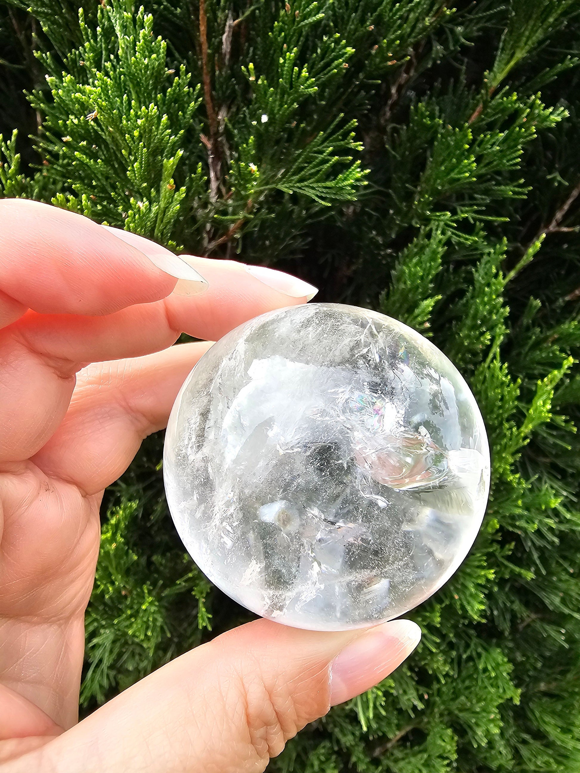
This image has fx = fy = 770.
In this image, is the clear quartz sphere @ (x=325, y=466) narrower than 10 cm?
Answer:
Yes.
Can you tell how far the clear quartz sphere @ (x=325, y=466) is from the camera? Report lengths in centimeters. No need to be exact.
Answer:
13 cm.
